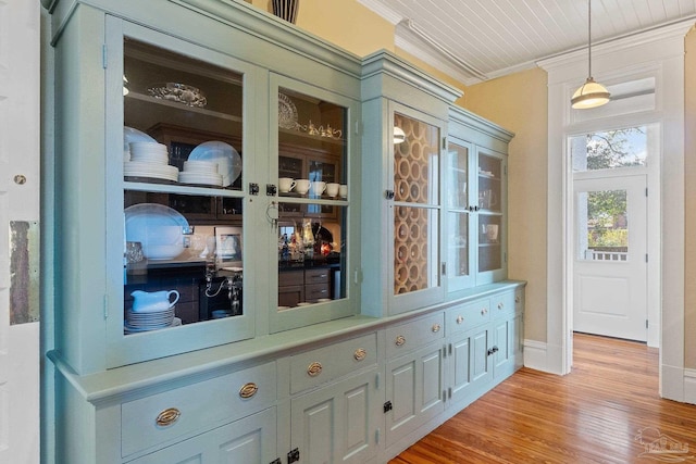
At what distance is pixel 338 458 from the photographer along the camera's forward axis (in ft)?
6.32

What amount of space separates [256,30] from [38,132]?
3.12 ft

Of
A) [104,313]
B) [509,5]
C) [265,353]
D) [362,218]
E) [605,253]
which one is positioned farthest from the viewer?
[605,253]

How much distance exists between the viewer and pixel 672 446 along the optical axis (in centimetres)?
243

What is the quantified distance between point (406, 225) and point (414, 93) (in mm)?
825

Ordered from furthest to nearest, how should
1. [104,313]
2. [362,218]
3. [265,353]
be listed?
[362,218] → [265,353] → [104,313]

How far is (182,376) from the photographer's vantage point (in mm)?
1352

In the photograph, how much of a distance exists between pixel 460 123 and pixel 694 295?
226 centimetres

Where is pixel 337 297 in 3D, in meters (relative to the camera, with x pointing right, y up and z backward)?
(-0.06, -0.36, -2.15)

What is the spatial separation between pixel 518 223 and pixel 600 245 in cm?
174

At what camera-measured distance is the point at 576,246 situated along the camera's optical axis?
5.03 meters

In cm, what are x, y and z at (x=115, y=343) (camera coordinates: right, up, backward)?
(-81, -39, -135)

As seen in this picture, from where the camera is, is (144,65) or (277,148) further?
(277,148)

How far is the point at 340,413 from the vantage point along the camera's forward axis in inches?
76.5

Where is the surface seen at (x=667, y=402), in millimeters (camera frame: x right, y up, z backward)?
(2514, -1345, -3047)

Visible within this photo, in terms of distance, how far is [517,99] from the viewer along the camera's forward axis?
12.9 ft

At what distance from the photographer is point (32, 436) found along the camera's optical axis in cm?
138

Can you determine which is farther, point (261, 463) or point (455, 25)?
point (455, 25)

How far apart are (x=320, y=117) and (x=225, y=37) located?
631 mm

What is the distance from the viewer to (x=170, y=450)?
1.35m

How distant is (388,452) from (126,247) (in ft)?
5.96

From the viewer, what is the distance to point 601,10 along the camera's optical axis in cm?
287

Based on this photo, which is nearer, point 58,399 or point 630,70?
point 58,399
